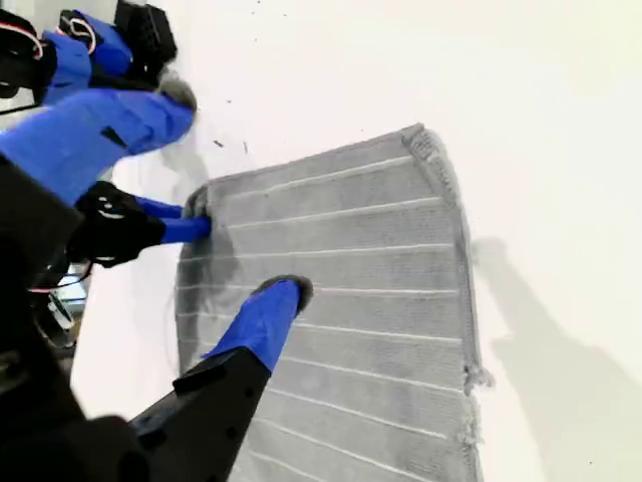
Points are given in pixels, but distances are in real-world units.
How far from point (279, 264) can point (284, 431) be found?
4.81 inches

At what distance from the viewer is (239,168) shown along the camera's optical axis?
1.303 ft

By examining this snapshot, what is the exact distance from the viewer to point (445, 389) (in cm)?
24.2

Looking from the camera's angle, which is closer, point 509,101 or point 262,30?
point 509,101

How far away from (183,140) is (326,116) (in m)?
0.22

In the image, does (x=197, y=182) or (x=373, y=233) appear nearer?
(x=373, y=233)

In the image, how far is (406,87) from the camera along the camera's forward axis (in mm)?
270

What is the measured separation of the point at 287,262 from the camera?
1.125ft

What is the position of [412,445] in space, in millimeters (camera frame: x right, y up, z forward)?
(49, -115, 255)

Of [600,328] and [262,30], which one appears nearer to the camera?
[600,328]

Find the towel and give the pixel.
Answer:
(342, 231)

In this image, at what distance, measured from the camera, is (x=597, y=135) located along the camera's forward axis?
0.20 m

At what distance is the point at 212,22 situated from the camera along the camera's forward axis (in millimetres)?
443

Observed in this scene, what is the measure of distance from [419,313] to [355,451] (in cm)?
10.1

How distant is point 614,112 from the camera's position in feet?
0.62

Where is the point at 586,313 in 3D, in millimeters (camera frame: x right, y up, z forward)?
(112, -32, 196)

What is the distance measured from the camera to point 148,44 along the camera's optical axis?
1.612ft
